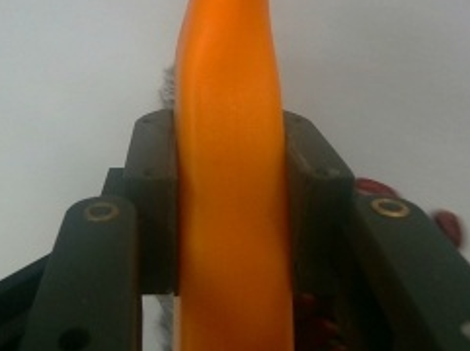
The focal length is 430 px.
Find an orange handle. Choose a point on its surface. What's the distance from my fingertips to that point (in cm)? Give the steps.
Where the fingertips would meet: at (222, 174), depth ≈ 11.2 cm
Orange handle: at (233, 320), depth ≈ 7.9 cm
Forward = object depth - fingertip depth = 7.9 - 11.2 = -3.3 cm
Right of the fingertips ≈ 0.0 cm
Down from the fingertips ≈ 2.5 cm
Total distance = √(forward² + right² + down²) = √((-3.3)² + 0.0² + 2.5²) = 4.1 cm
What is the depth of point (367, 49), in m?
0.14
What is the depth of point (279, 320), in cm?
8.0
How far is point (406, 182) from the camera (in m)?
0.13
